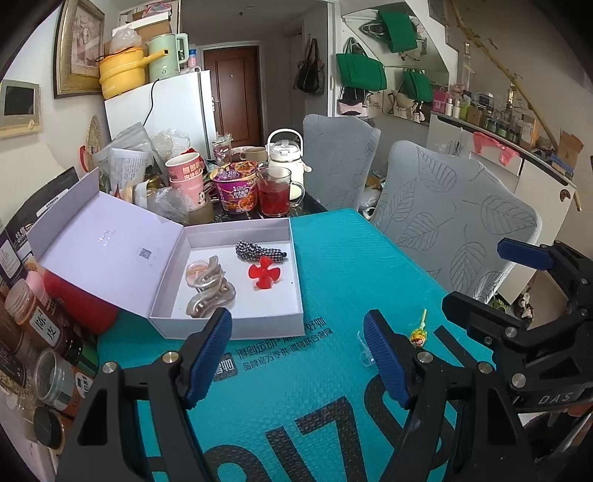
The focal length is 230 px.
1. Can you tell me which is farther away, the noodle bowl at (x=237, y=191) or the lollipop at (x=418, y=334)?
[A] the noodle bowl
[B] the lollipop
[A] the noodle bowl
2. Would you say the red drink mug at (x=274, y=195) sits under 1 m away from the camera?
[A] Yes
[B] No
[A] Yes
3. What is the distance between the camera and the white kettle at (x=285, y=156)?
[A] 0.762 m
[B] 0.543 m
[C] 0.387 m
[B] 0.543 m
4. Estimate depth: the surface at (x=173, y=275).
[A] 0.358 m
[B] 0.679 m
[A] 0.358 m
5. is the red propeller at (x=264, y=274) more distant from the lens than the open lilac box at (x=259, y=326)
[A] Yes
[B] No
[A] Yes
6. Not the pixel distance, the real one: how far is the lollipop at (x=418, y=334) from the red drink mug at (x=274, y=195)?
[A] 0.415 m
[B] 0.759 m
[C] 1.387 m
[A] 0.415 m
7. Please compare the surface at (x=437, y=158) and the checked scrunchie at (x=259, y=251) and say which is nearer to the camera.
[A] the surface at (x=437, y=158)
[B] the checked scrunchie at (x=259, y=251)
[B] the checked scrunchie at (x=259, y=251)
8. Given the surface at (x=233, y=357) and the surface at (x=262, y=123), return the one farther from the camera.
[A] the surface at (x=233, y=357)
[B] the surface at (x=262, y=123)
[B] the surface at (x=262, y=123)
